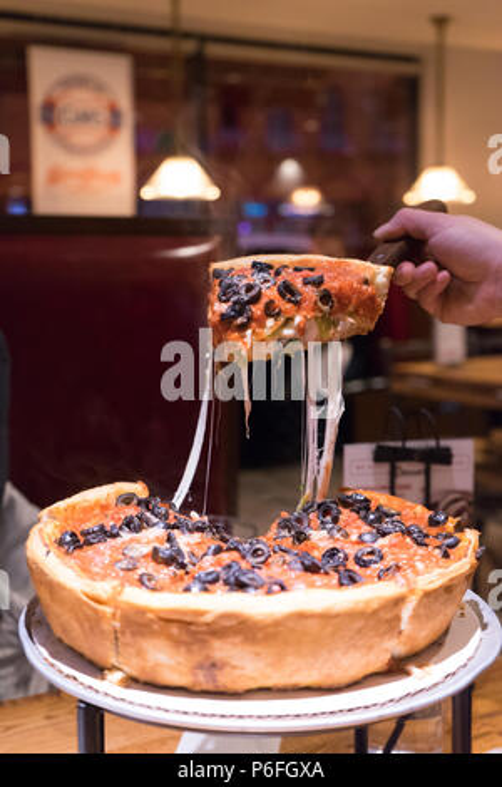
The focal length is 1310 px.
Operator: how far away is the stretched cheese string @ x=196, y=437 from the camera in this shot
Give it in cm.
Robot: Its depth is about 105.1 cm.
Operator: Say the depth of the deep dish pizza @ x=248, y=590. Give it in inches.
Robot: Somewhere near 32.0 in.
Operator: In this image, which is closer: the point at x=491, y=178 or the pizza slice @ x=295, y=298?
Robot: The pizza slice @ x=295, y=298 sits closer.
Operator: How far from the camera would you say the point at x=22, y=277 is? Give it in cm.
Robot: 118.0 cm, roughly.
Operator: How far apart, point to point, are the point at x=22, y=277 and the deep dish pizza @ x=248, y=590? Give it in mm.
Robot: Straight line: 478 mm.
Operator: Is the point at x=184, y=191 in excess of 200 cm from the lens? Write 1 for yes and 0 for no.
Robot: 0
